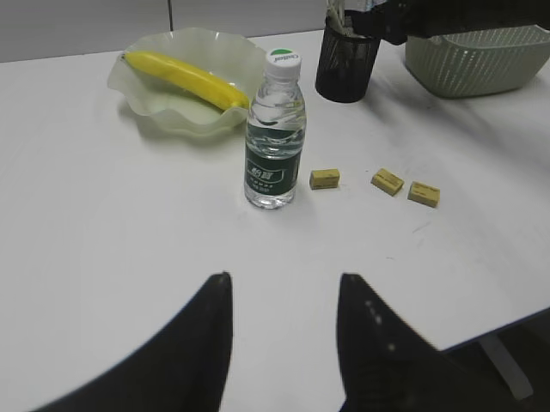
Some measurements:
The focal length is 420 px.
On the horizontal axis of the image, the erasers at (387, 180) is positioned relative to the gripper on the right.
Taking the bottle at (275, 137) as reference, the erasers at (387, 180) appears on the right side in the photo.
